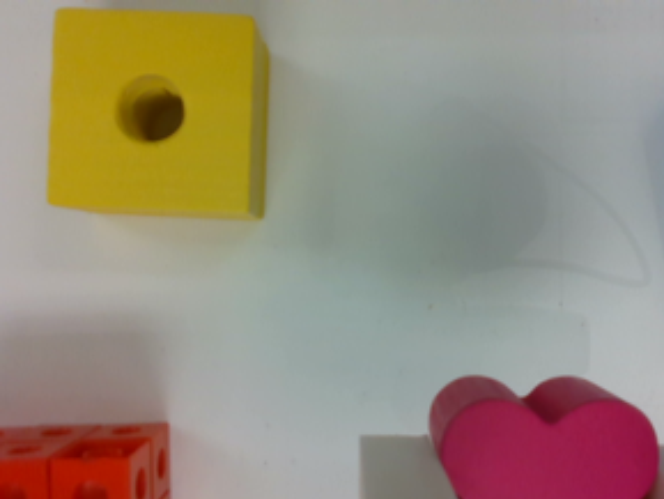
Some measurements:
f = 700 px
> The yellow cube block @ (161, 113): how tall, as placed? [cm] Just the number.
3.0
